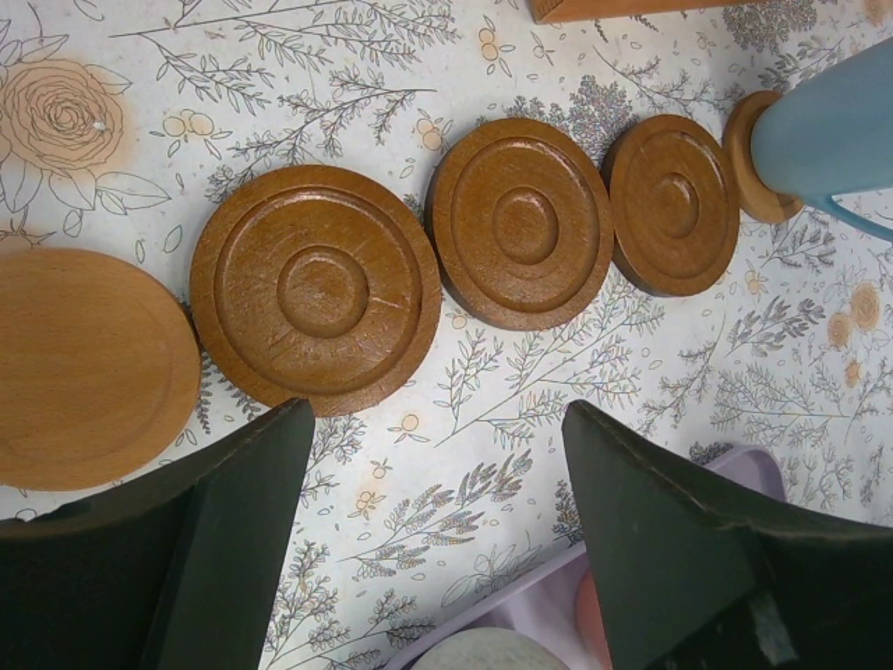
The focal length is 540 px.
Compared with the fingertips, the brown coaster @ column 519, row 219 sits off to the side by 0.04 meters right.
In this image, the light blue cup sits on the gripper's right.
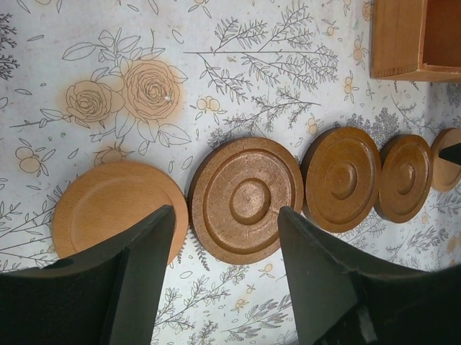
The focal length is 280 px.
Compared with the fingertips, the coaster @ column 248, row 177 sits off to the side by 0.02 meters right.
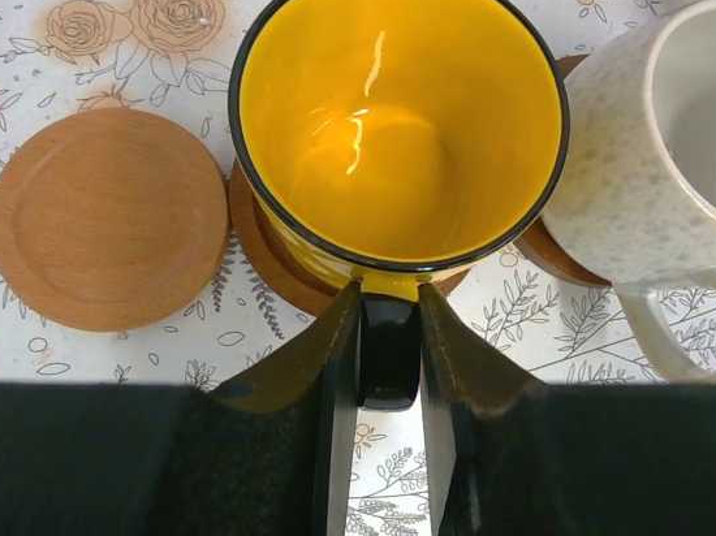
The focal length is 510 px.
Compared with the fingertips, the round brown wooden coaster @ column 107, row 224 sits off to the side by 0.11 meters left.
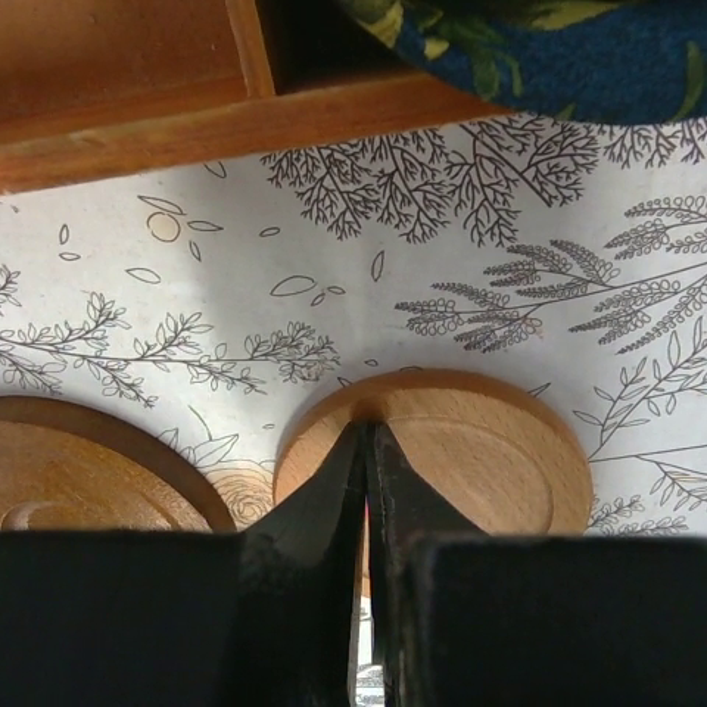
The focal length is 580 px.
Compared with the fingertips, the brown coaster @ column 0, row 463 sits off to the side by 0.10 meters left.
